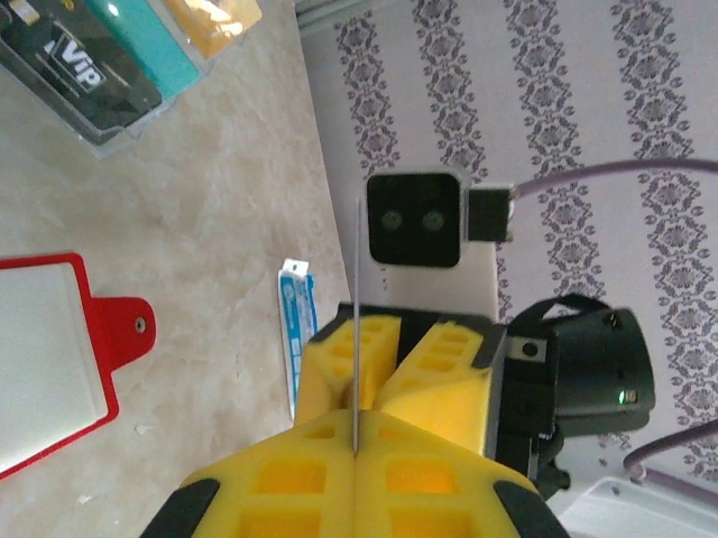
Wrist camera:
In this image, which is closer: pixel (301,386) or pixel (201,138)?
Pixel (301,386)
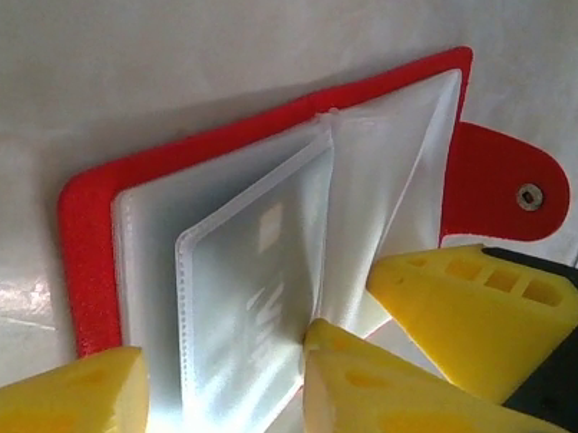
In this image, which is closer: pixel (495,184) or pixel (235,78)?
Pixel (235,78)
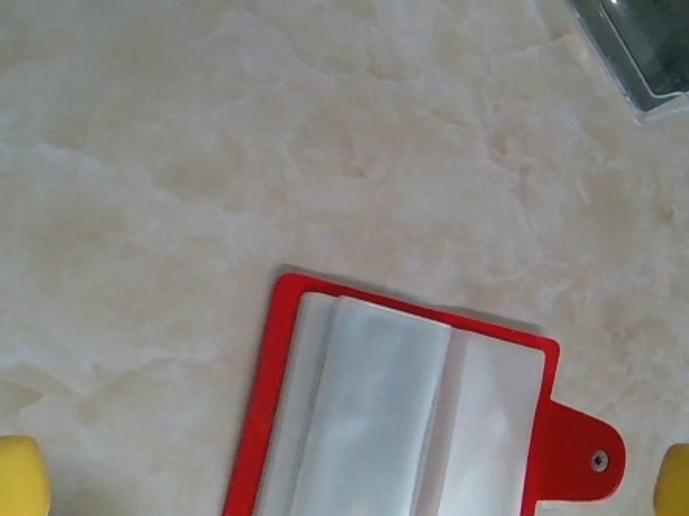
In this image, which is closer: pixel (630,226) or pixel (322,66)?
Pixel (322,66)
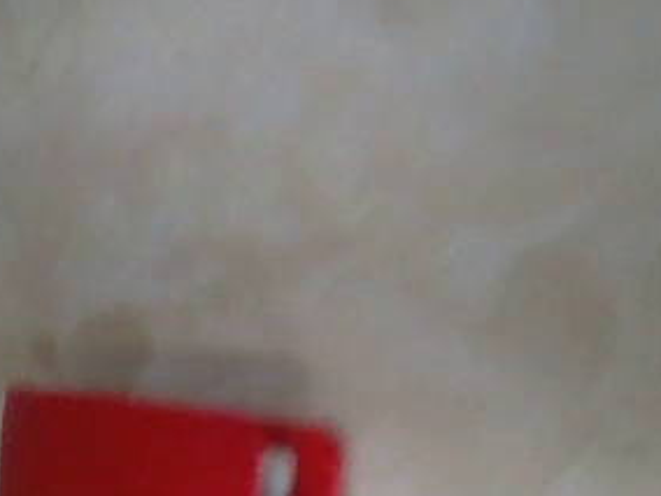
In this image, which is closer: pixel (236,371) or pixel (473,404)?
Pixel (473,404)
